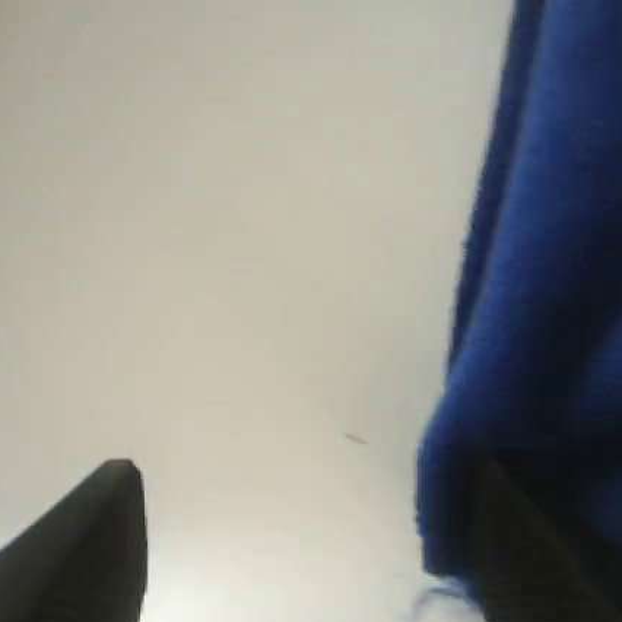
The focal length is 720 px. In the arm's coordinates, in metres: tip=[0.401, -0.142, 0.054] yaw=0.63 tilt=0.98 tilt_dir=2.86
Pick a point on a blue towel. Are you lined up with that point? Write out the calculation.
Blue towel: at (557, 342)
Where the gripper would land if lowered straight down: (462, 528)
Gap right in the image ~ 0.036 m
Gap up in the image ~ 0.028 m
Image right, in the arm's axes = (cos(yaw), sin(yaw)) = (cos(0.63), sin(0.63)) = (0.808, 0.589)
Image up, in the arm's axes = (-sin(yaw), cos(yaw)) = (-0.589, 0.808)
Move = gap right * image right + gap up * image up = 0.036 * (0.808, 0.589) + 0.028 * (-0.589, 0.808) = (0.013, 0.044) m
Goal = tip + move = (0.401, -0.142) + (0.013, 0.044) = (0.414, -0.098) m
Length of the move = sqrt(0.013**2 + 0.044**2) = 0.046 m
Lined up (within 0.02 m)? 0.046 >= 0.02, so no
